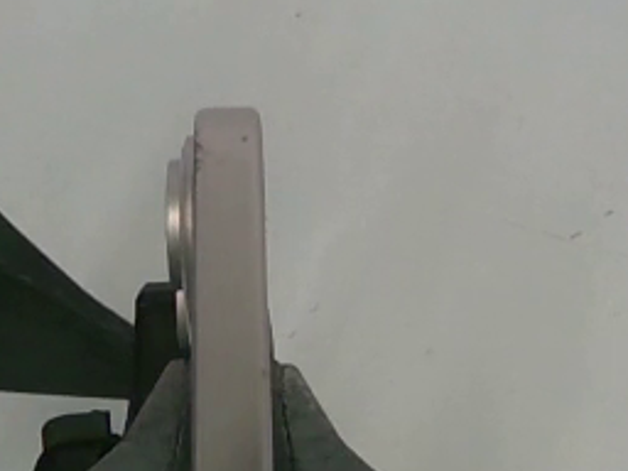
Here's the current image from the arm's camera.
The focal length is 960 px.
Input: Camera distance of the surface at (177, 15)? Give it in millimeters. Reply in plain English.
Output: Approximately 454 mm.
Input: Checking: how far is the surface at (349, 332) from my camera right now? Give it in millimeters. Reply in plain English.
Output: It's about 389 mm away.
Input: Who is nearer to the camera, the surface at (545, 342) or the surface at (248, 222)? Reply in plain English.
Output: The nearer one is the surface at (248, 222).
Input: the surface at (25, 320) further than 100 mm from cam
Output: yes
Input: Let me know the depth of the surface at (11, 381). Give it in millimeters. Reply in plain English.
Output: Roughly 221 mm from the viewpoint.
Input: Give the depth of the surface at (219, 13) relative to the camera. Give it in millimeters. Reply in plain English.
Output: About 456 mm from the camera.
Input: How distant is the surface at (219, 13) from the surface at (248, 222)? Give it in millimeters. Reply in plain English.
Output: It's about 363 mm.
